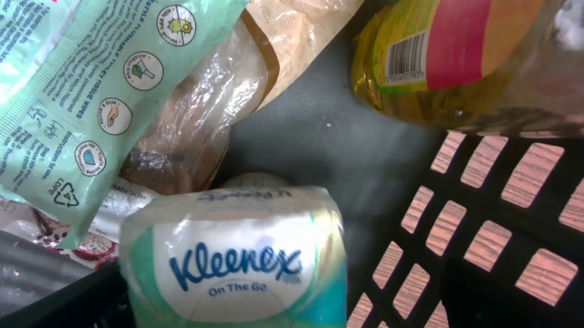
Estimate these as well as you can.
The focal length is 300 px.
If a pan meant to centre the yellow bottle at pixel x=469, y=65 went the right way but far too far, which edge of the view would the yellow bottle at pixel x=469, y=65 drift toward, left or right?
left
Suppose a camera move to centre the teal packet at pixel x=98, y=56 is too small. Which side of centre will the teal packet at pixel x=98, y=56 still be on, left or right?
left
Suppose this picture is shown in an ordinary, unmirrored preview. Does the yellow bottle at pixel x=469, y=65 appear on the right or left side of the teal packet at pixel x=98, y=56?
right
